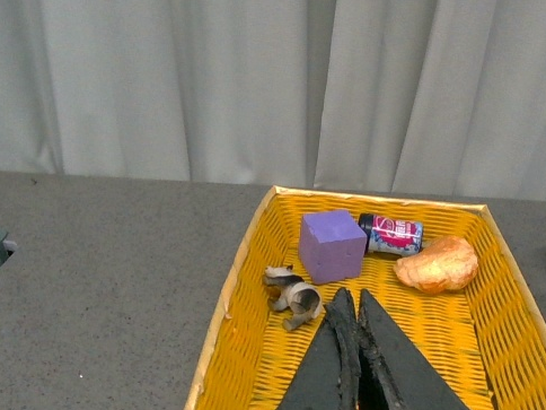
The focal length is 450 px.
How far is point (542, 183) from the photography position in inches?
27.16

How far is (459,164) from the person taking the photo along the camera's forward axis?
681 millimetres

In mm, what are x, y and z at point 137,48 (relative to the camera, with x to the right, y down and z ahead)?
(-184, -212, 632)

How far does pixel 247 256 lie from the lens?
469mm

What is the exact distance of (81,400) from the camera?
39.6 cm

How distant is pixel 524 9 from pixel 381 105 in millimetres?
215

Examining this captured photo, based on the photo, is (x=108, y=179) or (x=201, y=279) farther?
(x=108, y=179)

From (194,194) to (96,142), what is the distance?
0.174 metres

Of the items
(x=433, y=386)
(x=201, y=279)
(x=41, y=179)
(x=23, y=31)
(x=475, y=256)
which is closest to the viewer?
(x=433, y=386)

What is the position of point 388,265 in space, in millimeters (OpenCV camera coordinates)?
(142, 75, 541)

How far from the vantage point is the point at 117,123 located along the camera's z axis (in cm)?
69.7

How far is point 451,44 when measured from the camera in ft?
1.880

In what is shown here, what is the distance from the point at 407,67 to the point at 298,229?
0.274m

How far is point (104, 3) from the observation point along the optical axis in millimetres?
608

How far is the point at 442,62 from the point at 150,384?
0.516m

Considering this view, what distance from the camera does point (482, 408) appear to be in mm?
374

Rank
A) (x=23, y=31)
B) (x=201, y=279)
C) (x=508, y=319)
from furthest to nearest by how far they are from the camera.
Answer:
(x=23, y=31) → (x=201, y=279) → (x=508, y=319)

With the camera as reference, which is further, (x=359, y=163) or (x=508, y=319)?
(x=359, y=163)

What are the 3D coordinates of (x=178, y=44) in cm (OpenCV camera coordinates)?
(-13.0, -22.3, 64.5)

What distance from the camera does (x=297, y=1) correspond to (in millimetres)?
584

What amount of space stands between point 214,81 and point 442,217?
0.372 meters

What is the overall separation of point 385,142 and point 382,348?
63.3 cm
